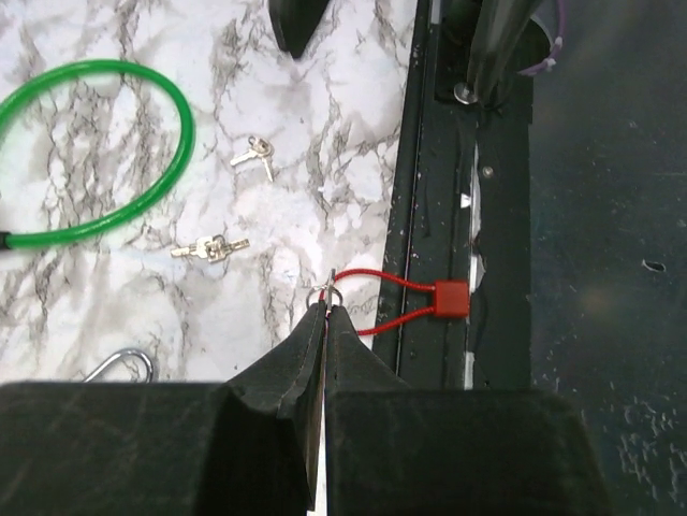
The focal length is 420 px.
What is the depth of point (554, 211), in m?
0.445
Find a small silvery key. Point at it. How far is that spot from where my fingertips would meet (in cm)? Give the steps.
Where the fingertips would meet: at (328, 316), depth ≈ 14.9 cm
Small silvery key: at (210, 247), depth ≈ 40.1 cm
Forward = object depth − fingertip depth = 40.1 − 14.9 = 25.2 cm
Right of the fingertips ≈ -12.3 cm
Down from the fingertips ≈ -3.3 cm
Distance = √(forward² + right² + down²) = √(25.2² + (-12.3)² + (-3.3)²) = 28.2 cm
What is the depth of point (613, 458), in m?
0.378
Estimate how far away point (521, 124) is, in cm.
47.2
